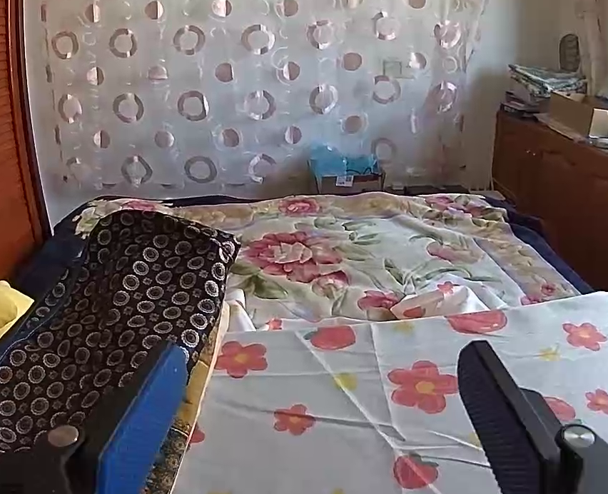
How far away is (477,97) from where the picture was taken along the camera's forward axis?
81.97 inches

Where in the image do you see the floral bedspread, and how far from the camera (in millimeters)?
[368, 256], 1153 millimeters

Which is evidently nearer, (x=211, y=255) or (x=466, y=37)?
(x=211, y=255)

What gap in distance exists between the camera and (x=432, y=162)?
2.19 meters

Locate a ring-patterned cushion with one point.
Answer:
[104, 328]

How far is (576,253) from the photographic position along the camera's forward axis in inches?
63.27

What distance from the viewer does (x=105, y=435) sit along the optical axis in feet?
0.24

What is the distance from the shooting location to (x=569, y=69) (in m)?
1.91

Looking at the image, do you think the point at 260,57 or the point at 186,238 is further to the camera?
the point at 260,57

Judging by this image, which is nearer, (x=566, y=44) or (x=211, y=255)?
(x=211, y=255)

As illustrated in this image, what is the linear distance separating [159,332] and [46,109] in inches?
81.49

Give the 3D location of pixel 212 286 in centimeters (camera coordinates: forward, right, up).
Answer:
(36.6, -7.7, -3.3)

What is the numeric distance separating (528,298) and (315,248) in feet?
1.87

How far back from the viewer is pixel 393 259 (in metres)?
1.14

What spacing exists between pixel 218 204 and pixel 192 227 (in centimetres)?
110.4

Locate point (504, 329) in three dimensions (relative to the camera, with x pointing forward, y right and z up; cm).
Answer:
(43.6, 21.5, -9.0)

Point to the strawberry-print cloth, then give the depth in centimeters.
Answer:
(404,442), 31.5 centimeters

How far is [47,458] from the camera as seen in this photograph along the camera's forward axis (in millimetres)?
65

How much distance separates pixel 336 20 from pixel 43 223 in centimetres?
152.5

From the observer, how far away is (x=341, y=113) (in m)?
2.05
